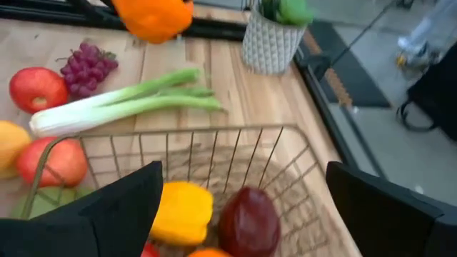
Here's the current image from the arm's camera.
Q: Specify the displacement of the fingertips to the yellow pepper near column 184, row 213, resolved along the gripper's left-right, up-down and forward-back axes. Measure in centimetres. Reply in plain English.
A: Looks like 5.7 centimeters left, 12.2 centimeters down and 11.2 centimeters forward.
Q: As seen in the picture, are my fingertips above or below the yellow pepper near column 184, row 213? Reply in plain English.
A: In the picture, the fingertips are above the yellow pepper near column 184, row 213.
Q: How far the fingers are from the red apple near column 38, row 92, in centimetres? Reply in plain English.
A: 38.3 centimeters, roughly.
